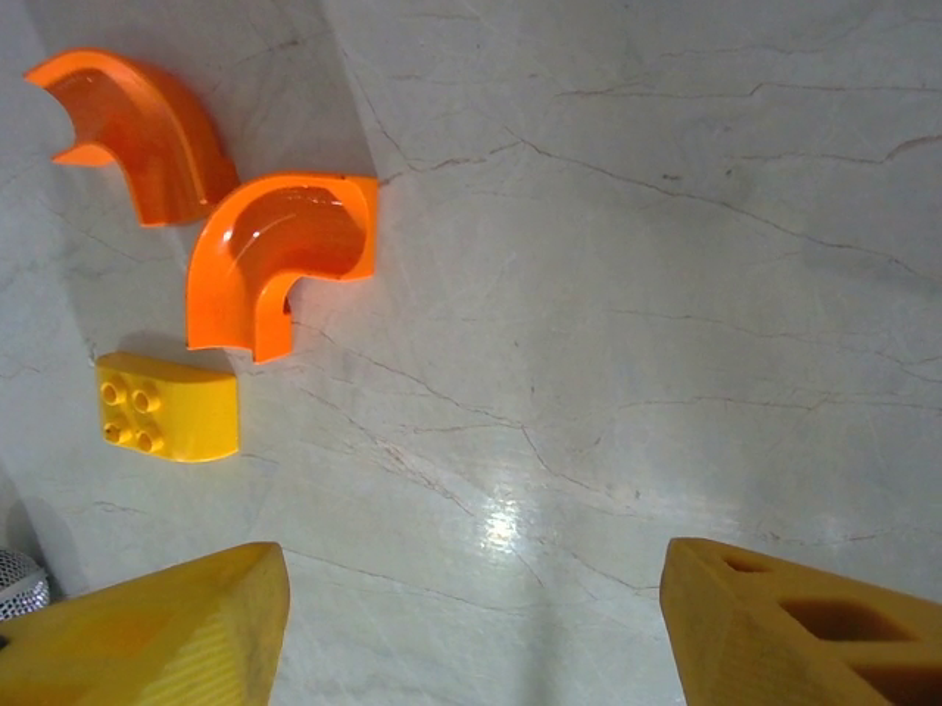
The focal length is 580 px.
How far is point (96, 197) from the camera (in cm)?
22.8
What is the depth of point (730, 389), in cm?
16.0
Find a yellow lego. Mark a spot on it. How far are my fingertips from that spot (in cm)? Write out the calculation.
Where the fingertips would meet: pixel (473, 572), depth: about 9.3 cm
Yellow lego: pixel (165, 408), depth: about 21.3 cm
Ahead = object depth - fingertip depth = 21.3 - 9.3 = 12.0 cm
Right of the fingertips: about -11.2 cm
Down from the fingertips: about -1.5 cm
Total distance = sqrt(ahead^2 + right^2 + down^2) = sqrt(12.0^2 + (-11.2)^2 + (-1.5)^2) = 16.5 cm
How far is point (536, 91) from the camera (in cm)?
16.2
